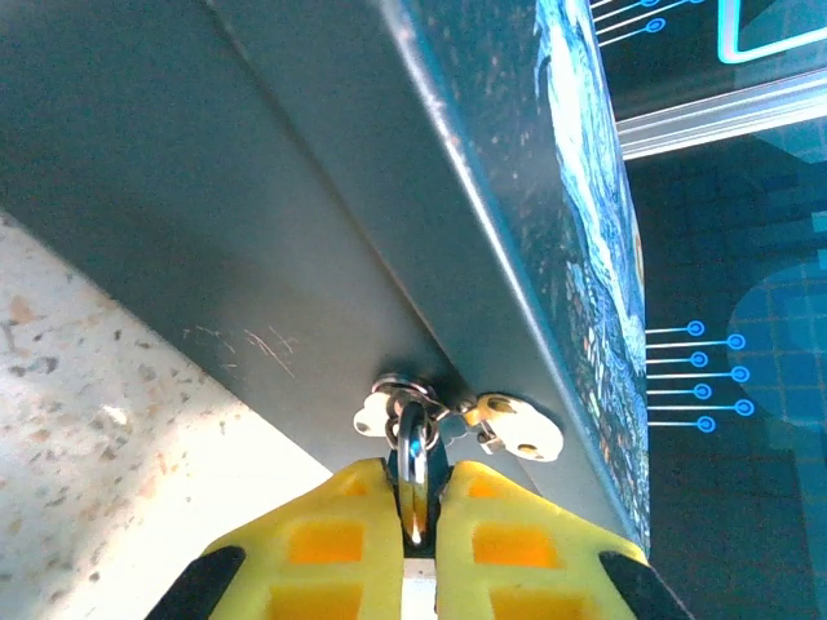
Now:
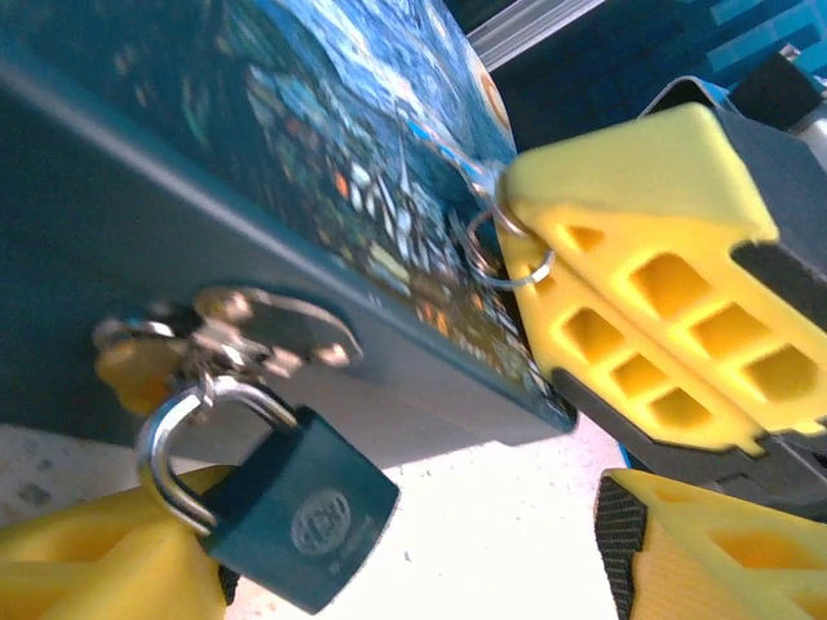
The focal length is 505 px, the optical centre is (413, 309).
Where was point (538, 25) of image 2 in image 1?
[664, 138]
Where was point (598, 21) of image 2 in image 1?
[721, 151]
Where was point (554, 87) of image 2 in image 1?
[662, 196]
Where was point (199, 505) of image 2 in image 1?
moved
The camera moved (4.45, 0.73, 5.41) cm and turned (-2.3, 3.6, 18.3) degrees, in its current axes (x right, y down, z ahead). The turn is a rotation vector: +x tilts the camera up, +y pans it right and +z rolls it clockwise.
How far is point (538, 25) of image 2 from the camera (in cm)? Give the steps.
Same point in image 1: (664, 138)
Lens distortion: small
With the camera's turn undone = (664, 138) rotated by (2.3, -3.6, -18.3) degrees = (562, 55)
Shift in y = 55 - 25 = 30 px
Pixels from centre = 55 - 309 = -254 px
Depth = (focal length · move down - pixels from centre · move ahead) / shift = (505 · 0.73 - (-254) · 5.41) / 30 = (368.65 - (-1374.14)) / 30 = 1742.79 / 30 = 58.1 cm
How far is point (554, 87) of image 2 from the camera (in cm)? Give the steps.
Same point in image 1: (662, 196)
Lens distortion: small
With the camera's turn undone = (662, 196) rotated by (2.3, -3.6, -18.3) degrees = (577, 111)
Shift in y = 111 - 87 = 24 px
Pixels from centre = 111 - 309 = -198 px
Depth = (focal length · move down - pixels from centre · move ahead) / shift = (505 · 0.73 - (-198) · 5.41) / 24 = (368.65 - (-1071.18)) / 24 = 1439.83 / 24 = 60.0 cm
